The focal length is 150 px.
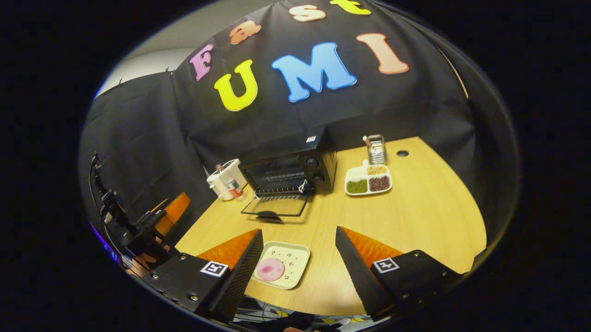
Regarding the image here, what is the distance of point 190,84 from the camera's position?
2.307 feet

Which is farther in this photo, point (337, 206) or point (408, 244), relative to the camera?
point (337, 206)

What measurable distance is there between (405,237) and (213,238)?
663 mm

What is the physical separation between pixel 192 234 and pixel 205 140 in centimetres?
72.0

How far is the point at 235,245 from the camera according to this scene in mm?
104

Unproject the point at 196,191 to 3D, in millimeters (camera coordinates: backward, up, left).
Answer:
(-1169, -245, 965)

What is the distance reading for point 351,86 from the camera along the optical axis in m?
0.509

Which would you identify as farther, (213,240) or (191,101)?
(191,101)

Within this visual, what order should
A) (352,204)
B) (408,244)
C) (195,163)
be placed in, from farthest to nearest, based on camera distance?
(195,163) → (352,204) → (408,244)

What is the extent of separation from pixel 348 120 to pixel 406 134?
11.91 inches

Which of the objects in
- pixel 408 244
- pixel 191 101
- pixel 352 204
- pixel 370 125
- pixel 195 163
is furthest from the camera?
pixel 195 163

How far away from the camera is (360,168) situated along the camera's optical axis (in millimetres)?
521

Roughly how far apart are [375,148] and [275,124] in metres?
0.497

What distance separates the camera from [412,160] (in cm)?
43.4

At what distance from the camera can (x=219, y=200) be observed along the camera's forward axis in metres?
0.800

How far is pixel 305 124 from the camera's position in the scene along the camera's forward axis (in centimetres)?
67.7

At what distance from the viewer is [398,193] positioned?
34.7 centimetres

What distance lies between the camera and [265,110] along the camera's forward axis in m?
0.697

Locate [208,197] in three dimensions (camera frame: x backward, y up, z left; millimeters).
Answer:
(-1210, -309, 851)

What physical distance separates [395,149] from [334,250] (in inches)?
21.04

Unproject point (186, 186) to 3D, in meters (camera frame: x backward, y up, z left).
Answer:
(-1.142, -0.187, 1.075)

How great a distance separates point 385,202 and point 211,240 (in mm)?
661
